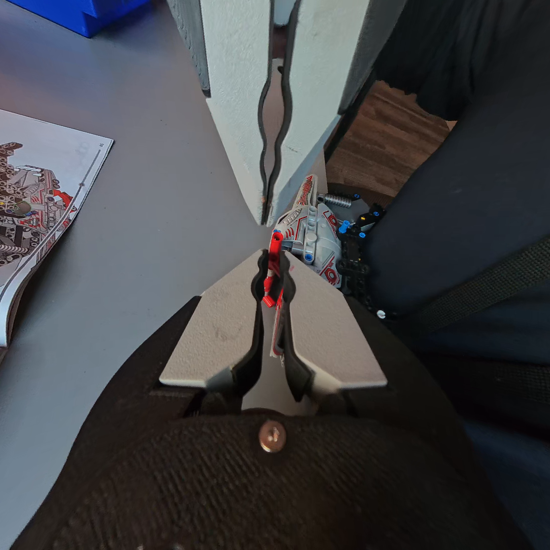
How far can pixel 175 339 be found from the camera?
0.252ft

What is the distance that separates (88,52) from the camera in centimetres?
26.2

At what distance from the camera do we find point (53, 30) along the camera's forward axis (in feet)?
0.847

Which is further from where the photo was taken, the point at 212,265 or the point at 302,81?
the point at 212,265

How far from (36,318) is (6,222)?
0.071 m

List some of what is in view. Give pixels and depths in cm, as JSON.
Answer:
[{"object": "wood floor", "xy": [381, 149], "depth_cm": 196.2}, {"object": "blue bin", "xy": [80, 15], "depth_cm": 25.3}, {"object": "open instruction booklet", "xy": [44, 208], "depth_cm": 16.9}, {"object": "grey table", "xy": [149, 193], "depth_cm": 20.7}]

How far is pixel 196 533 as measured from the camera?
0.125 feet

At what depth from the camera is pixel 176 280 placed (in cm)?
18.0

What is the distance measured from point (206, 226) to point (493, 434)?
0.224 metres

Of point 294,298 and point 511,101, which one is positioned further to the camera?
point 511,101

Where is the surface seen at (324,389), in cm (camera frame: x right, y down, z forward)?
(1.4, 3.3, 6.6)

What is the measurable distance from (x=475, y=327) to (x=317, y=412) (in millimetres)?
110

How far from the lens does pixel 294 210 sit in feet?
0.589

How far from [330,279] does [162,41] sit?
418 millimetres

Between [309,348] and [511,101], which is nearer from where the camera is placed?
[309,348]

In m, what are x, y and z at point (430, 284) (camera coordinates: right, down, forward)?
(0.096, 0.006, 0.143)

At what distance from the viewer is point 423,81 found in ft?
0.816

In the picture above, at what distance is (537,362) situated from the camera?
0.098 meters
